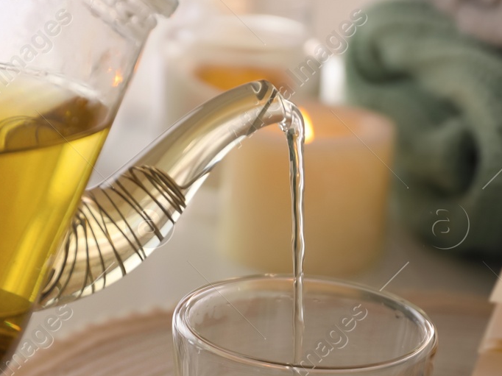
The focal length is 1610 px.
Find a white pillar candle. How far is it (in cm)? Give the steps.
Location: (327, 193)
Opposite edges: (222, 250), (393, 136)
Span in pixels = √((393 - 222)² + (250 - 136)²) = 206 px
Physical span ≈ 9.0 cm
Distance from the camera = focal length × physical span / span in pixels = 1610 × 9.0 / 206 = 70.3 cm
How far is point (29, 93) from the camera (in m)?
0.453
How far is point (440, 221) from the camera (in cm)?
74.3
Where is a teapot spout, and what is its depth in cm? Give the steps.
Location: (154, 191)
Opposite edges: (36, 307), (269, 83)
Span in pixels = √((269 - 36)² + (307 - 83)²) = 323 px
Physical span ≈ 9.9 cm
Distance from the camera = focal length × physical span / span in pixels = 1610 × 9.9 / 323 = 49.3 cm
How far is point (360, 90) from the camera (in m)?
0.826
